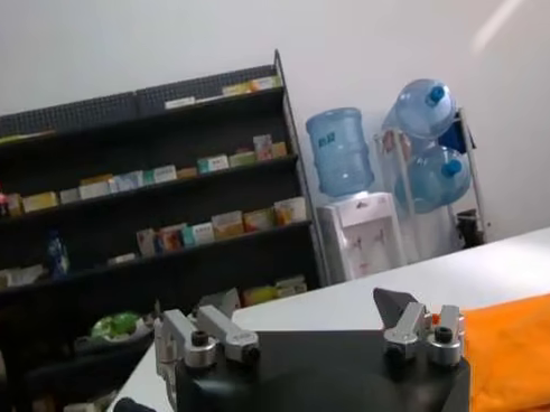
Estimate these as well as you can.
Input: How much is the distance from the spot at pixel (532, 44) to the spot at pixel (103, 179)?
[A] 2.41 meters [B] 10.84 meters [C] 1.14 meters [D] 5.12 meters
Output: A
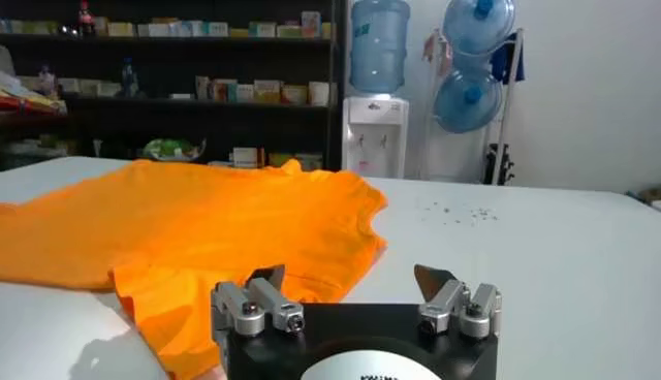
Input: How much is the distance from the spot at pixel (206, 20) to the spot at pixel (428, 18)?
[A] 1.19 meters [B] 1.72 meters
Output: A
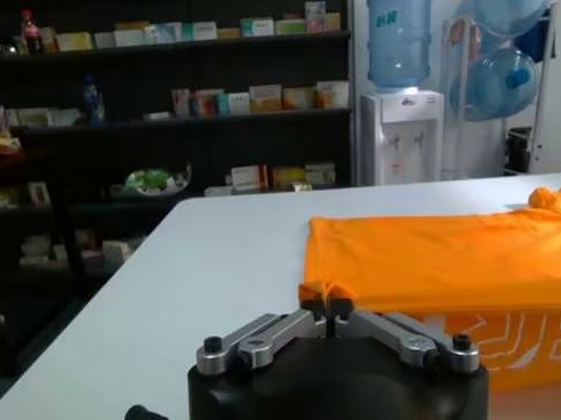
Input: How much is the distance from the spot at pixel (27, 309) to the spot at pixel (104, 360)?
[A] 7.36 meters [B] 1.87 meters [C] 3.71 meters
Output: B
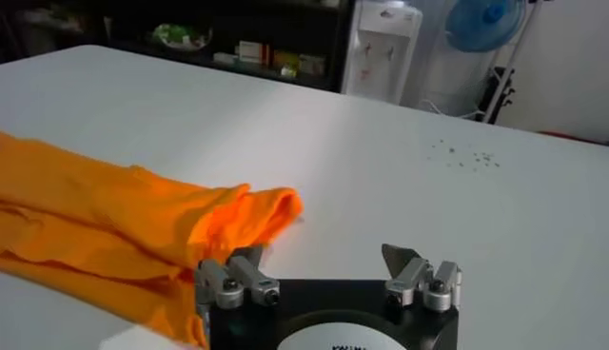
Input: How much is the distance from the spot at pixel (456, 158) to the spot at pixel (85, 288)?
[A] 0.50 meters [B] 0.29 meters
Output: A
